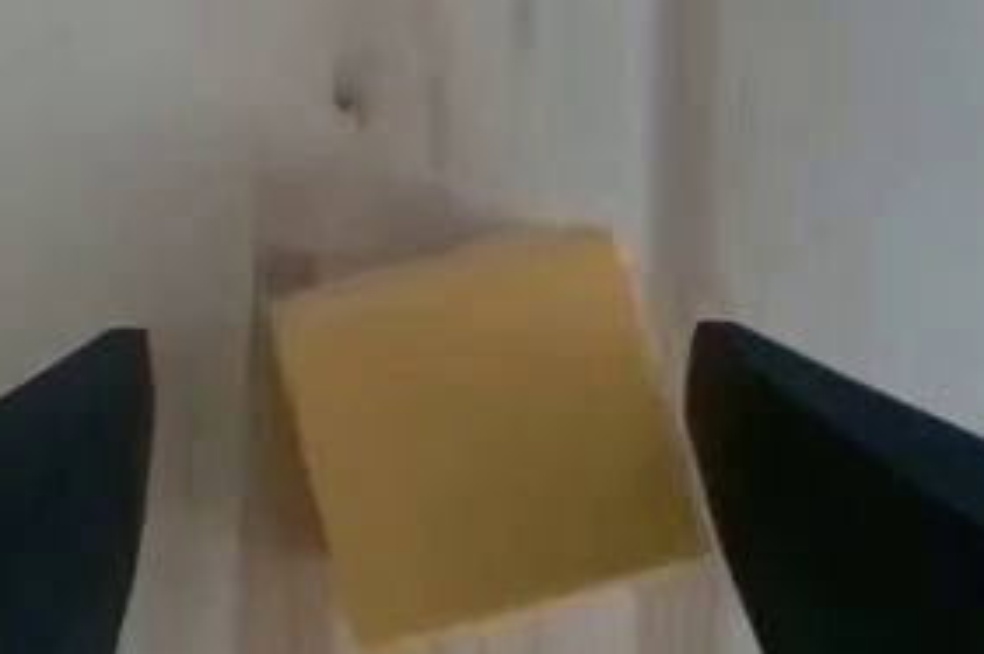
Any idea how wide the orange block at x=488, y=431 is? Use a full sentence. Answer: A grasp on the orange block at x=488, y=431 requires a jaw opening of about 3.0 cm.
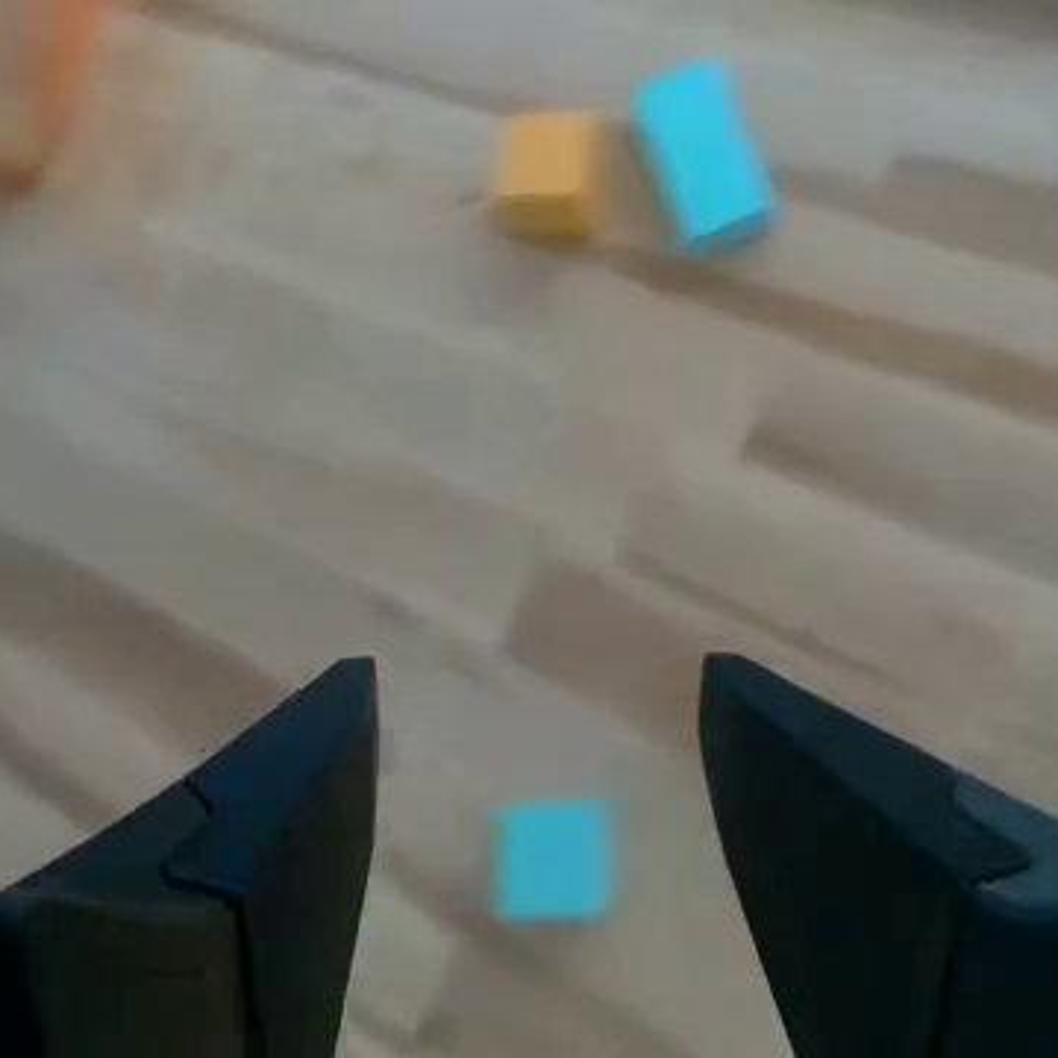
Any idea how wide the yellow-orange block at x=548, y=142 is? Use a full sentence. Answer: A grasp on the yellow-orange block at x=548, y=142 requires a jaw opening of about 3.3 cm.
